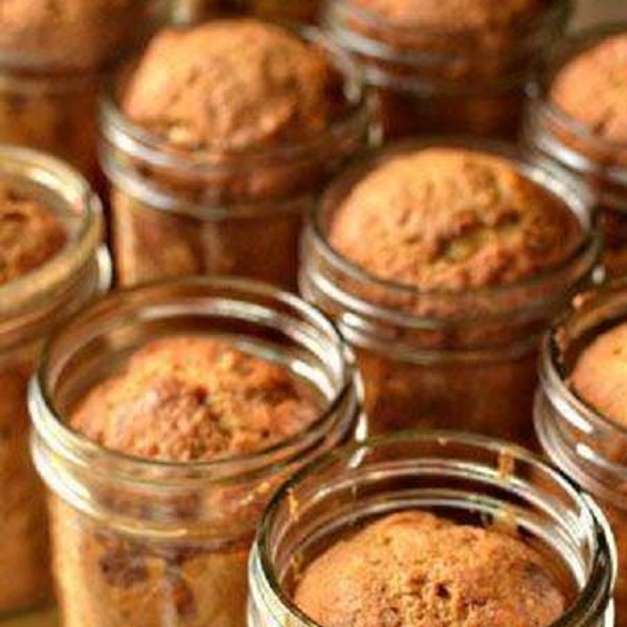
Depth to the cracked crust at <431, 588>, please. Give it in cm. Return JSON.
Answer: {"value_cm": 71.2}
